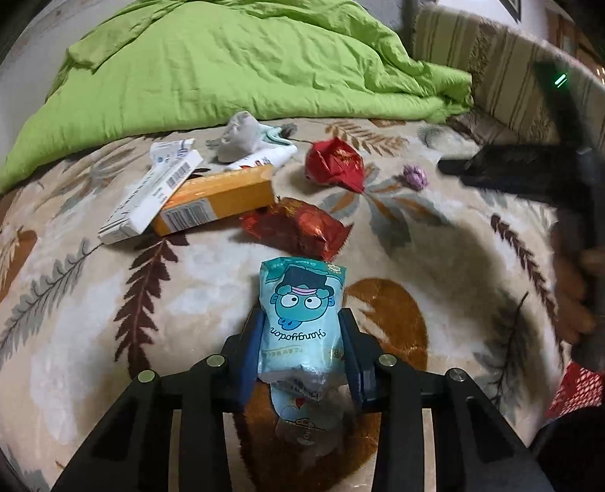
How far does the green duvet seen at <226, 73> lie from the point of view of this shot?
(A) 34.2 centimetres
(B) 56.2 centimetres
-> (A) 34.2 centimetres
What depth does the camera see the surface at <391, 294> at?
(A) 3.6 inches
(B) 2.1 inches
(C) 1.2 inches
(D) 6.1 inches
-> (D) 6.1 inches
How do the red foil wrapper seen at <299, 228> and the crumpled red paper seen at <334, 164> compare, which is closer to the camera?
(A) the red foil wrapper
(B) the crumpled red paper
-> (A) the red foil wrapper
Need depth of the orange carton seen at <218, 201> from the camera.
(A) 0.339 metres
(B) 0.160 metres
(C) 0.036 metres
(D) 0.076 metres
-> (B) 0.160 metres
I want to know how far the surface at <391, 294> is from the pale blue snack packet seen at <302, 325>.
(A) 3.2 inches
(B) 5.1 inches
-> (A) 3.2 inches
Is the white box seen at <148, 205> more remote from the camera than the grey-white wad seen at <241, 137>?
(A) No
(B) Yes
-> (A) No
